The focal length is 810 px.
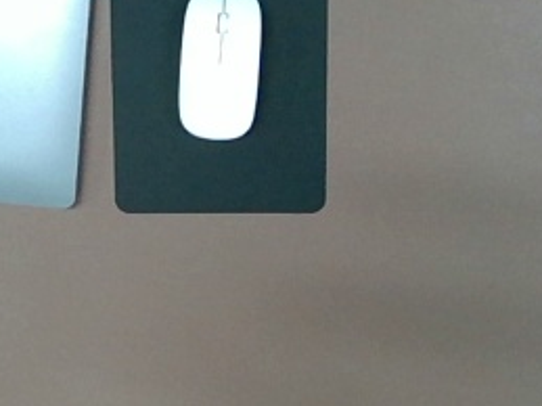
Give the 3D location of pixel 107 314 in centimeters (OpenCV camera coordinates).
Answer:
(-13.3, 9.0, 65.0)

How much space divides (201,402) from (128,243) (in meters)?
0.145

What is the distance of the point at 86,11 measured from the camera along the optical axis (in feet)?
1.959

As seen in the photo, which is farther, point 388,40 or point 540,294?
point 540,294

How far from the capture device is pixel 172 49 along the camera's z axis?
0.613m

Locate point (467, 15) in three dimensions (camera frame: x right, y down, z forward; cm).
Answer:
(14.7, -14.2, 62.0)

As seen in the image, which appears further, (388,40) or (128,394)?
(128,394)

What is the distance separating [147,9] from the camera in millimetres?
606

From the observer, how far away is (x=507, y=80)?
24.81 inches

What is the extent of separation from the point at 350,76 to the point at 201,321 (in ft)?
0.743

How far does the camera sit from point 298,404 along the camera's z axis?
0.671m

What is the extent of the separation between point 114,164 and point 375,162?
20.4cm

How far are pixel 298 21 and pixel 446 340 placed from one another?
27.9 cm

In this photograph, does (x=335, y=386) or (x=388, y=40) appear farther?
(x=335, y=386)

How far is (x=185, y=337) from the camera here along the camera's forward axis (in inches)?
25.85

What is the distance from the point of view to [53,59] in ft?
1.976

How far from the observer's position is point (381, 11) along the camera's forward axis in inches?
24.26

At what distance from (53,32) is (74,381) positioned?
28.2cm

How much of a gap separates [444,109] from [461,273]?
130 millimetres

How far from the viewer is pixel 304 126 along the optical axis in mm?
629

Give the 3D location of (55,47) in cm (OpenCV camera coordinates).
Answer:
(-16.4, -11.8, 60.1)
